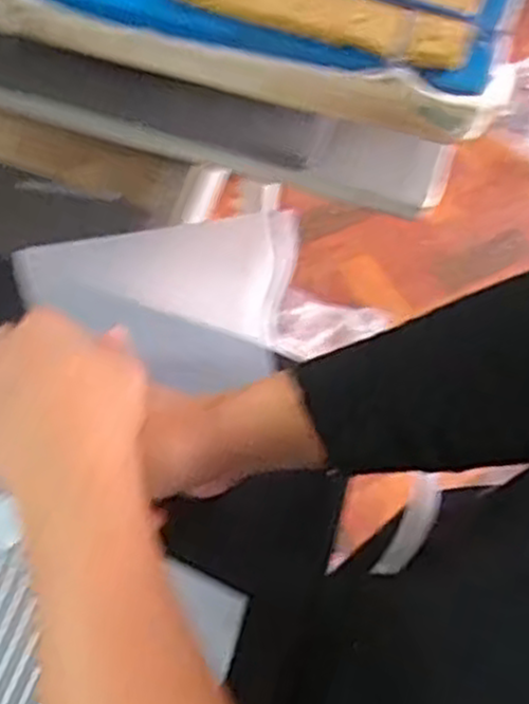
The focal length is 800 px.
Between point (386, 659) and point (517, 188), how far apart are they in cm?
137.9

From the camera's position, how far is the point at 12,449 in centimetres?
36.0

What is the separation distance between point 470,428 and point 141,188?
0.406 meters

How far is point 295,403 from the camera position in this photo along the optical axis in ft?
1.416

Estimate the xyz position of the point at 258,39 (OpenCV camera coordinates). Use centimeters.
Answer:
(-0.4, -20.1, 50.4)

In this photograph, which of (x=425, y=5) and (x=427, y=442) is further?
(x=425, y=5)

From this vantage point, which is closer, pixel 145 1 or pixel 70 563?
pixel 70 563

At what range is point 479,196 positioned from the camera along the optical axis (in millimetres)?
1703

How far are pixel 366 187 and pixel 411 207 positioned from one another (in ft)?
0.124

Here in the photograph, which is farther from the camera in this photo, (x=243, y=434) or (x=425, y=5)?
(x=425, y=5)

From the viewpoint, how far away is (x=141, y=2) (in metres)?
0.507

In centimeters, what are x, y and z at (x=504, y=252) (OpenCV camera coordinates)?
(48.0, -20.6, 167.0)

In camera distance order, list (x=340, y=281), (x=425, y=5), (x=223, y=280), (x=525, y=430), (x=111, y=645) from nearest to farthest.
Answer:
(x=111, y=645), (x=525, y=430), (x=425, y=5), (x=223, y=280), (x=340, y=281)

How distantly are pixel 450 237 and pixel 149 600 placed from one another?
1421 mm

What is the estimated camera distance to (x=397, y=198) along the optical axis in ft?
2.075

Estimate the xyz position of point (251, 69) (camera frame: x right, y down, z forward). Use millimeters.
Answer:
(-9, -188, 522)

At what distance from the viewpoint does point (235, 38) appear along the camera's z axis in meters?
0.508

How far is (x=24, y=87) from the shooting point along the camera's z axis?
65.7 cm

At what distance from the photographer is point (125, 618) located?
32.3 centimetres

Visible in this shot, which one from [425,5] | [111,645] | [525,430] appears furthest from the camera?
[425,5]

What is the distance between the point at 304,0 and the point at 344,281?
110.6 centimetres

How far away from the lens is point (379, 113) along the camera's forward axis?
521 millimetres

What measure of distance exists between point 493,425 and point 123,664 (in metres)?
0.221
